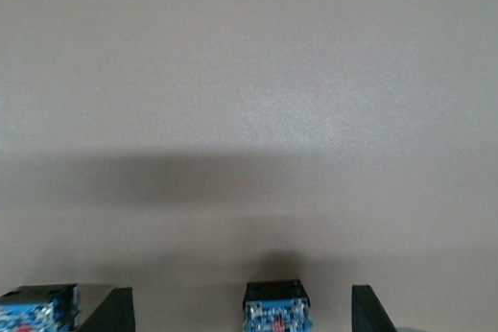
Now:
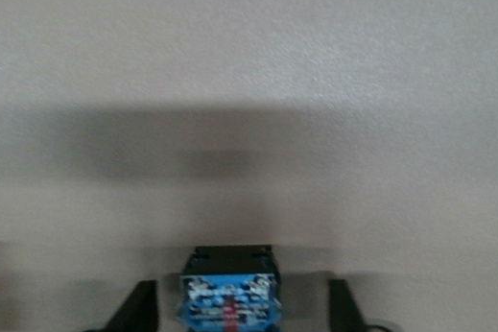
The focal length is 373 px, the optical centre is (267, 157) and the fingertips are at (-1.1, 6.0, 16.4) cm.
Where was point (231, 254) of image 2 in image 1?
[275, 286]
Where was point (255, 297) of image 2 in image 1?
[295, 315]
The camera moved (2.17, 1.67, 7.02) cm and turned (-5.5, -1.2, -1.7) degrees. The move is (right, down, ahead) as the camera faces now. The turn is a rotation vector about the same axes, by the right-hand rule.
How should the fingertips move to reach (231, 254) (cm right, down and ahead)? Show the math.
Same point in image 1: (275, 286)
Lens distortion: small
Corrected for the turn = (275, 286) rotated by (5.5, 1.2, 1.7) degrees = (279, 247)
Shift in x = 279 − 231 = 48 px
Pixels from centre = 279 − 267 = 12 px
Depth = (focal length × move right − pixels from centre × move ahead) / shift = (373 × 2.17 − 12 × 7.02) / 48 = (809.41 − 84.24) / 48 = 725.17 / 48 = 15.1 cm
Right of the camera = (x − centre x) × depth / focal length = (231 − 267) × 15.1 / 373 = -1.5 cm
Down from the camera = (y − centre y) × depth / focal length = (254 − 157) × 15.1 / 373 = 3.9 cm
Offset = (right, down, depth) − fingertips = (-1.5, 3.9, 15.1) − (-1.1, 6.0, 16.4) = (-0.4, -2.1, -1.3) cm
Is that point where the fingertips would close? no
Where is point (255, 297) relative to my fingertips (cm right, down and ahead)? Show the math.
Same point in image 1: (295, 315)
Lens distortion: small
Corrected for the turn = (295, 315) rotated by (5.5, 1.2, 1.7) degrees = (298, 275)
Shift in x = 298 − 255 = 43 px
Pixels from centre = 298 − 267 = 31 px
Depth = (focal length × move right − pixels from centre × move ahead) / shift = (373 × 2.17 − 31 × 7.02) / 43 = (809.41 − 217.62) / 43 = 591.79 / 43 = 13.8 cm
Right of the camera = (x − centre x) × depth / focal length = (255 − 267) × 13.8 / 373 = -0.4 cm
Down from the camera = (y − centre y) × depth / focal length = (297 − 157) × 13.8 / 373 = 5.2 cm
Offset = (right, down, depth) − fingertips = (-0.4, 5.2, 13.8) − (-1.1, 6.0, 16.4) = (0.7, -0.8, -2.6) cm
Is that point where the fingertips would close? maybe
